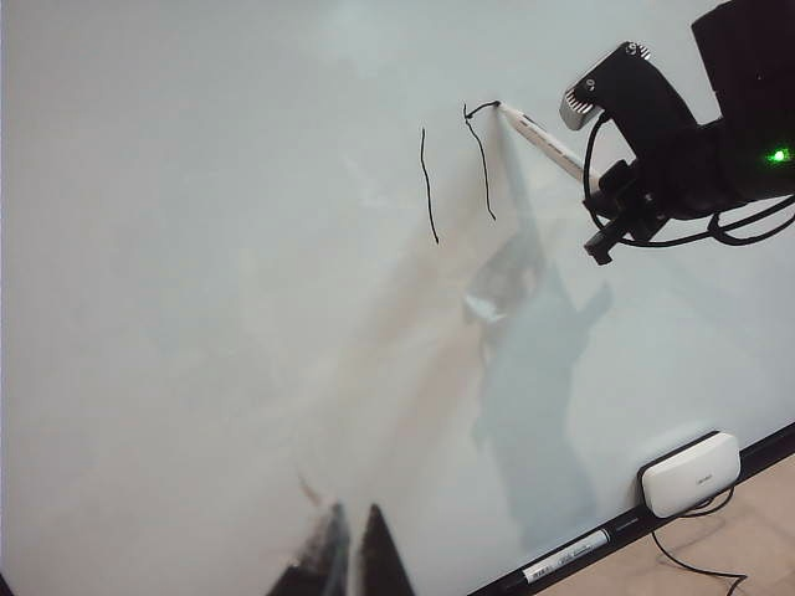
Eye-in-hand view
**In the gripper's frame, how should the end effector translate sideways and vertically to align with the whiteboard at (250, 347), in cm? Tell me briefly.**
You'd move 13.0 centimeters left and 19.3 centimeters down.

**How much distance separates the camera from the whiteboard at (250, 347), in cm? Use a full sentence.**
The range from the camera to the whiteboard at (250, 347) is 48.8 centimeters.

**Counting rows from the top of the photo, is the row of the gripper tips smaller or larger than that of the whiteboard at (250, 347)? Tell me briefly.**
The row number is larger for the gripper tips.

